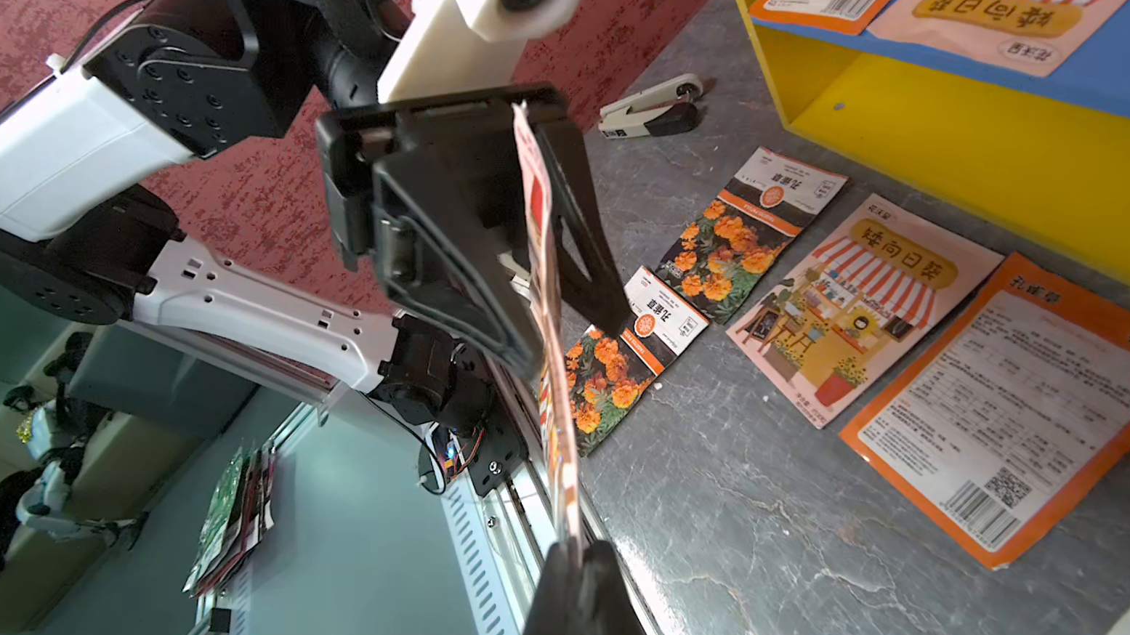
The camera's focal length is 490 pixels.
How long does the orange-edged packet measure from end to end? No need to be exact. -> approx. 169 millimeters
